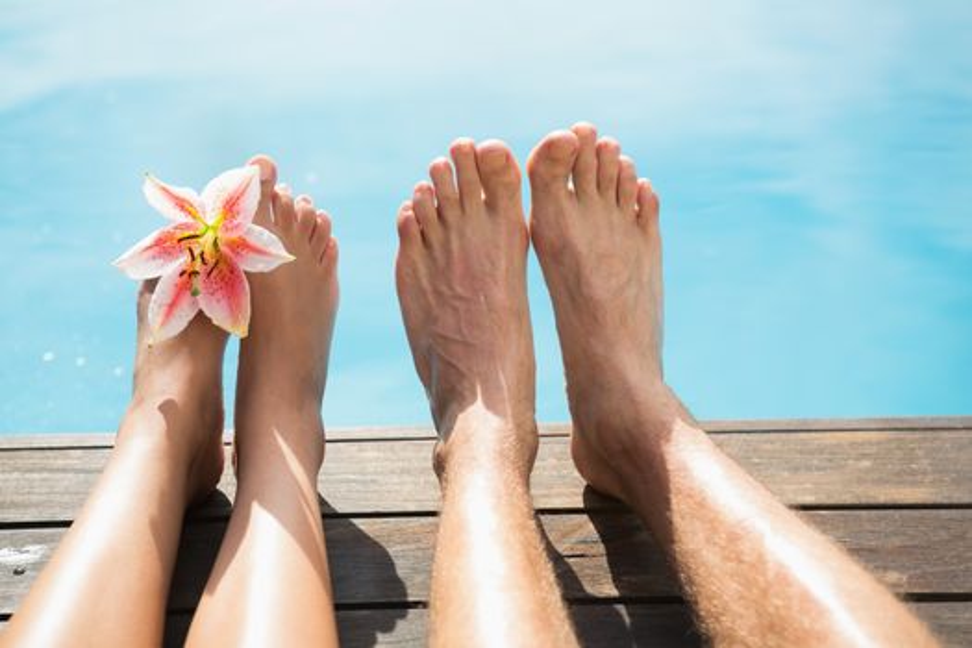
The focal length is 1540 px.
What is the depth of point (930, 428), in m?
1.300
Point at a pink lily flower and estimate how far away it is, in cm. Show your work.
Position in the image: (204, 252)
Endpoints: (160, 341), (245, 167)
Size in pixels = √((245 − 160)² + (341 − 167)²) = 194 px
Actual size ≈ 13.5 cm
Distance from the camera = focal length × actual size / size in pixels = 1540 × 13.5 / 194 = 107.2 cm
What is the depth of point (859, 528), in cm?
111.9
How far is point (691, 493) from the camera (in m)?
0.986
